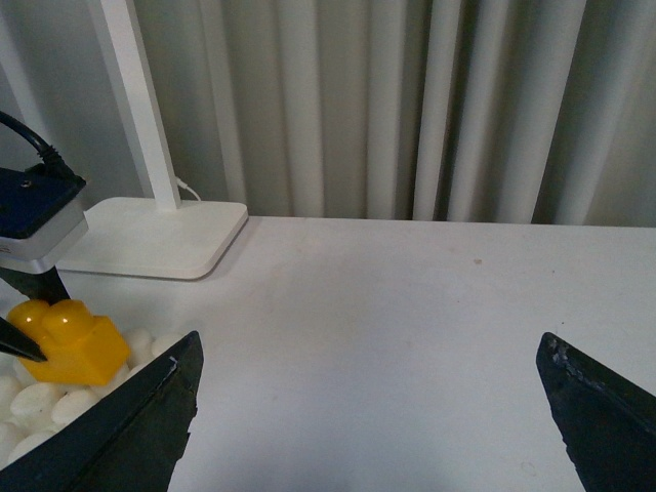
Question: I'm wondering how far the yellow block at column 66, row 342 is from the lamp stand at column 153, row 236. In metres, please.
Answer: About 0.236 metres.

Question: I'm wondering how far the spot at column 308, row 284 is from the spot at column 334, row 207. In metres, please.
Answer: About 0.203 metres.

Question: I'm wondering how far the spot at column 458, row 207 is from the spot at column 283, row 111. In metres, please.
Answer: About 0.258 metres.

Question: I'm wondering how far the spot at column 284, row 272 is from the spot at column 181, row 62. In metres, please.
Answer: About 0.312 metres.

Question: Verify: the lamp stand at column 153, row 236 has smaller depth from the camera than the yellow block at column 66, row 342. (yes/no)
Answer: No.

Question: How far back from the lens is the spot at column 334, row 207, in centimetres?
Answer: Its depth is about 58.6 centimetres.

